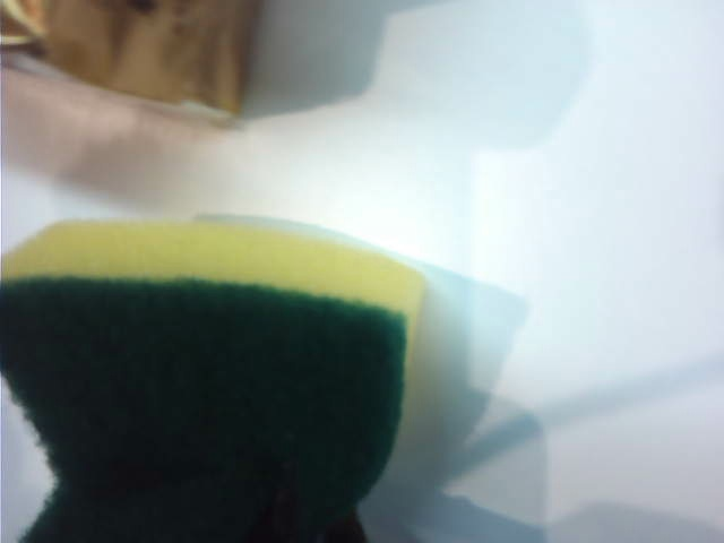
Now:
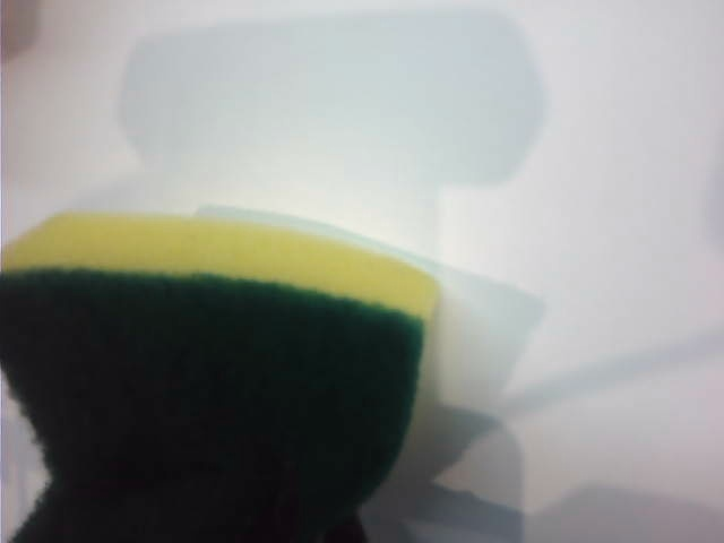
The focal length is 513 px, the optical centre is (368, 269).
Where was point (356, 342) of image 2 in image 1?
moved
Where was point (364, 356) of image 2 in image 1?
moved
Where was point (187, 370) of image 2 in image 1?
moved
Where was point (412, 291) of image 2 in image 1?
moved
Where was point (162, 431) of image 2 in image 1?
moved
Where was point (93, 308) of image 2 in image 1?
moved
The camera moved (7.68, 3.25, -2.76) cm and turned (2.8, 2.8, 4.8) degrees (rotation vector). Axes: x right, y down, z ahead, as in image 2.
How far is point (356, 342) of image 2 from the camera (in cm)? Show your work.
Same point in image 1: it moved, so can't triangulate
Depth ≈ 7.7 cm
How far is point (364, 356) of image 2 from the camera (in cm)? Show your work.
Same point in image 1: it moved, so can't triangulate
Depth ≈ 7.7 cm
